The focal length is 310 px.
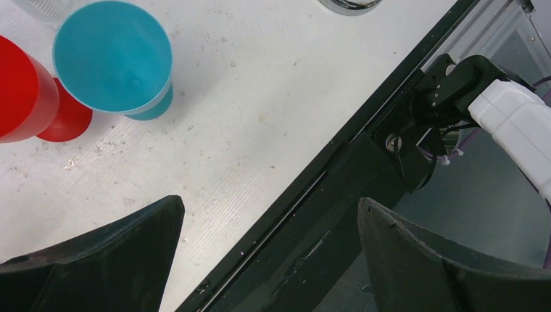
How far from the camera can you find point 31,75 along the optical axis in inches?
8.82

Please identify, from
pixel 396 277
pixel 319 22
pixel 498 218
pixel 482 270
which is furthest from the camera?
pixel 498 218

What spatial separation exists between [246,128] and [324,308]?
12.08 inches

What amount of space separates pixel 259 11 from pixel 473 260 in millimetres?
431

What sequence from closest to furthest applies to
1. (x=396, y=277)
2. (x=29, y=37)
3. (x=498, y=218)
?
1. (x=396, y=277)
2. (x=29, y=37)
3. (x=498, y=218)

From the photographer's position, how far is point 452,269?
6.6 cm

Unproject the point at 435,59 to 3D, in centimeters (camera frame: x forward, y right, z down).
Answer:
(52.5, 26.9, -16.1)

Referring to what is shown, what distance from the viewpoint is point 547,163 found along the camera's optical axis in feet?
0.967

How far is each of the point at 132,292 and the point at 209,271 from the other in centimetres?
35.8

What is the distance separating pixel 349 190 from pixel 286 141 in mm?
128

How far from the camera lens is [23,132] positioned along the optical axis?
239 millimetres

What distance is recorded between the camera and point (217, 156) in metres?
0.429

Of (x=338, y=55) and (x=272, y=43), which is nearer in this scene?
(x=272, y=43)

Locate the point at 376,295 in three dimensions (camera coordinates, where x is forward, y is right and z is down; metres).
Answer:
(0.118, 0.039, 0.054)

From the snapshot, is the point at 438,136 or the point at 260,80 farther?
the point at 438,136

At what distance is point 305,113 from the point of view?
0.463 m

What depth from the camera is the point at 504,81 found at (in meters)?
0.359

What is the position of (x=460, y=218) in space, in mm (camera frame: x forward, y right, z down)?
(561, 339, 113)

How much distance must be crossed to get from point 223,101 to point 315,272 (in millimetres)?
291

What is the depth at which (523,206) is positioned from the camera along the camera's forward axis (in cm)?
60.8

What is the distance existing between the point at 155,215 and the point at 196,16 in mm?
364

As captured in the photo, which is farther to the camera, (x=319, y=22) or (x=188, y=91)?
(x=319, y=22)

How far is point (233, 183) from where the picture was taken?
43.7 cm
